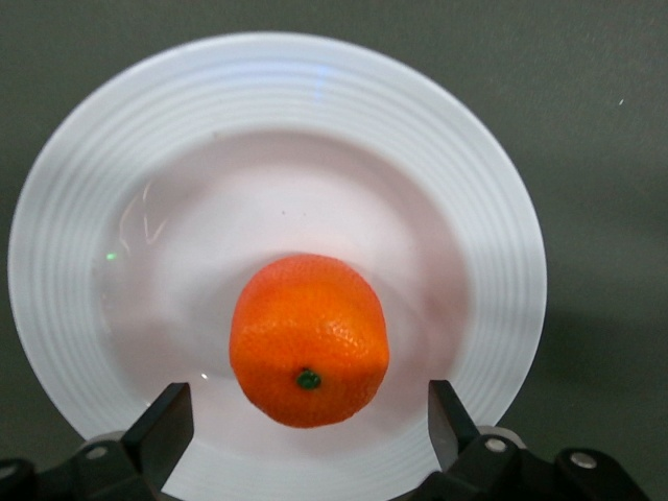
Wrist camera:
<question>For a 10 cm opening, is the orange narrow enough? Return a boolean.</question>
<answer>True</answer>
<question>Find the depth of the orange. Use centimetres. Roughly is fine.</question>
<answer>14</answer>
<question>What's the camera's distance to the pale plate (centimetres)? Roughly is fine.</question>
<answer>16</answer>
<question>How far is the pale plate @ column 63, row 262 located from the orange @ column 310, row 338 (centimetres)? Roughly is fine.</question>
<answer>11</answer>
